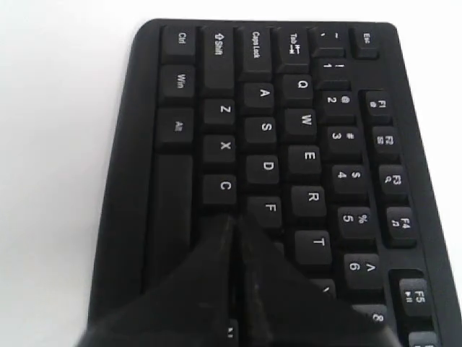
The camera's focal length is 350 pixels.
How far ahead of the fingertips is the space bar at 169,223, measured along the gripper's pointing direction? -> 2.7 cm.
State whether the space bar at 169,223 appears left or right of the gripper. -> Left.
